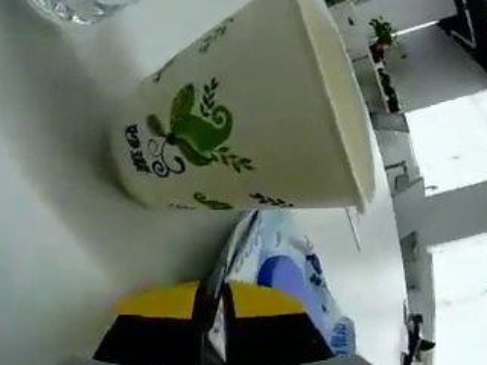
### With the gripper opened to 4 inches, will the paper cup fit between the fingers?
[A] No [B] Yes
[B] Yes

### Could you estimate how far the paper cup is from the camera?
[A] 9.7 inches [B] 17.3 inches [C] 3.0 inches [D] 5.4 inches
[C] 3.0 inches

